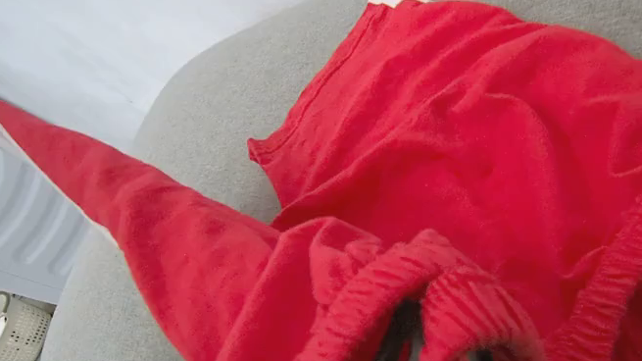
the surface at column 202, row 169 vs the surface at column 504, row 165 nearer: The surface at column 504, row 165.
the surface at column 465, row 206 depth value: 20.0 centimeters.
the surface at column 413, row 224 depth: 21.8 centimeters.
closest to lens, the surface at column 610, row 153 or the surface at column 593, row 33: The surface at column 610, row 153.
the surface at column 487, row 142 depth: 20.5 centimeters.
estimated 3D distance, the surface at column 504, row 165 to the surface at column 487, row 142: 1.5 centimeters.
